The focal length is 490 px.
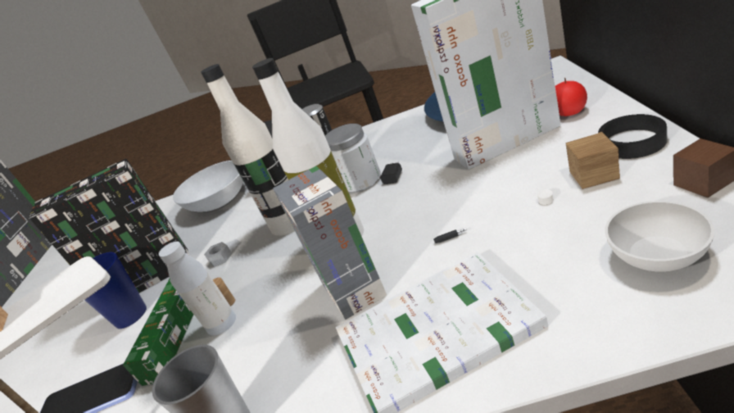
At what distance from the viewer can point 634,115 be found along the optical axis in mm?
770

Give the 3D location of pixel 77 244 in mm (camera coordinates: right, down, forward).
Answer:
(-472, 62, 806)

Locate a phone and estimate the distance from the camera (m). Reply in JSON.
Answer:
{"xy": [92, 392], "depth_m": 0.684}

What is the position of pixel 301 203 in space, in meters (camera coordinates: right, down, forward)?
(-0.077, -0.003, 0.577)

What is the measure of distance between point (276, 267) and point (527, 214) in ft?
1.304

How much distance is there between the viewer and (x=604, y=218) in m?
0.640

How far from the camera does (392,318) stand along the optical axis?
598 millimetres

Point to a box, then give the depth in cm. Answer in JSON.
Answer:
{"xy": [109, 223], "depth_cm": 81.5}

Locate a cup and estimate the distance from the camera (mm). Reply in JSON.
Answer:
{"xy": [117, 294], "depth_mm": 773}

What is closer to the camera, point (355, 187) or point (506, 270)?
point (506, 270)

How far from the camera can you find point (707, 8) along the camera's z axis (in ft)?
2.066

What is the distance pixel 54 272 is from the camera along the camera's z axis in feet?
3.524

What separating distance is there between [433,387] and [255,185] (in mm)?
459

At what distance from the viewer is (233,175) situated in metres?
1.124

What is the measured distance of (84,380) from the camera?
0.713 metres

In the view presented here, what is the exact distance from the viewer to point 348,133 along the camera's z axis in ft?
2.880

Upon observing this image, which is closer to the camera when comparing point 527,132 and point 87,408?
point 87,408

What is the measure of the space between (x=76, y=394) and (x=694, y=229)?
0.820 meters

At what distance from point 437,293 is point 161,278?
53.3cm
